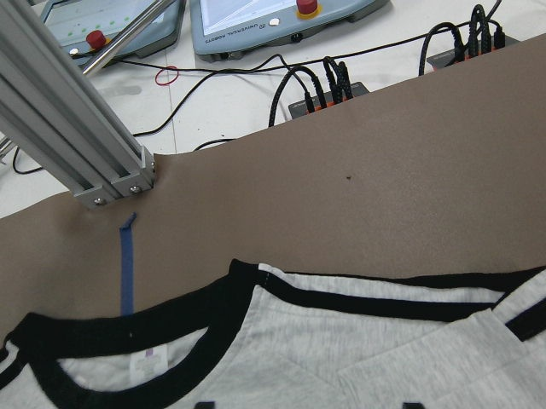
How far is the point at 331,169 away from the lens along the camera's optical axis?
31.2cm

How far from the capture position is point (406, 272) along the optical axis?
0.256 m

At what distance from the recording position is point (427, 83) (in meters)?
0.337

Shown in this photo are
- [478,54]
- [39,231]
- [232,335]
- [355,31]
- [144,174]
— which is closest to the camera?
[232,335]

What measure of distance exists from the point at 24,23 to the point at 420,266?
274 millimetres

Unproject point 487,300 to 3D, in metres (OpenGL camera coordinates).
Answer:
(0.126, -0.057, -0.233)

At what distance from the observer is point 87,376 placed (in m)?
0.266

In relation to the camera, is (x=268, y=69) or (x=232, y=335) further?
(x=268, y=69)

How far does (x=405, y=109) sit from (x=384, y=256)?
0.134 metres

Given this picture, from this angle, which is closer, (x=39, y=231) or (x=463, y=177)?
(x=463, y=177)

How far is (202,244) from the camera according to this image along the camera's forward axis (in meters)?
0.302

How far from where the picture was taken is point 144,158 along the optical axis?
328 mm

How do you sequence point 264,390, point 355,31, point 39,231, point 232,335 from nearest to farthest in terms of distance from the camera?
1. point 264,390
2. point 232,335
3. point 39,231
4. point 355,31

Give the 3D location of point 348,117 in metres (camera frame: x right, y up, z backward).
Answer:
(0.064, 0.074, -0.337)

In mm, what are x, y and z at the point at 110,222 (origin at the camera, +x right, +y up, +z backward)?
(-138, -16, -332)

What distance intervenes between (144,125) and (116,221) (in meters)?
0.263

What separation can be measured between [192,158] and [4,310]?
19.2 centimetres

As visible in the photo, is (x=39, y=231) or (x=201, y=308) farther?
(x=39, y=231)

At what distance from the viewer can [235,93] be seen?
0.548 m

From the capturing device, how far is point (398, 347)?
230 millimetres

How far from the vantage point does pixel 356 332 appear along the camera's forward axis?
241mm

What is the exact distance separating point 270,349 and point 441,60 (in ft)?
1.290

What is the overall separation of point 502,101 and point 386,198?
0.126 metres
